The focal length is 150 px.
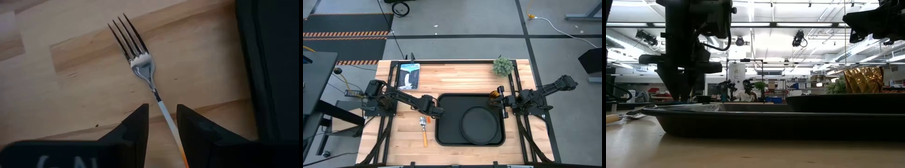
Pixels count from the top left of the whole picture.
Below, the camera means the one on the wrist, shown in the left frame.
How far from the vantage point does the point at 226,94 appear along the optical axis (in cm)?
13.1

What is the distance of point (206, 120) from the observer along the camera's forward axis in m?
0.08

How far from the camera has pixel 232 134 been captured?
64 millimetres

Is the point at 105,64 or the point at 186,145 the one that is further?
the point at 105,64

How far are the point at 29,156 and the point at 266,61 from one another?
6.16 inches

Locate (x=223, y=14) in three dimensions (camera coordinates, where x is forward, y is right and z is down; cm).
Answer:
(12.5, 6.0, -5.9)

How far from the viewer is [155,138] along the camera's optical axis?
0.465ft

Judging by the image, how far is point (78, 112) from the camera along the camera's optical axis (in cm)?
14.8

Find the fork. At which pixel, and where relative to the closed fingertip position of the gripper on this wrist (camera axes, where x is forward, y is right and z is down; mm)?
[142, 65], offset (25, -17, -37)

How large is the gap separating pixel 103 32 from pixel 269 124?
6.22 inches

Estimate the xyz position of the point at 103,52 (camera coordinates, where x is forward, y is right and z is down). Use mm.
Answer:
(140, -44, -30)

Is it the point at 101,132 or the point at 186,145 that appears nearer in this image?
the point at 186,145

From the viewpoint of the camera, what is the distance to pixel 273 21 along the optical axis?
12.1 cm

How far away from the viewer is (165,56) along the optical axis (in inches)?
5.27

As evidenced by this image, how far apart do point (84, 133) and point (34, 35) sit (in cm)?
10.7

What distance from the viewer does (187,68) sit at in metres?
0.13

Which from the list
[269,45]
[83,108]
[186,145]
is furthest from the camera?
[83,108]
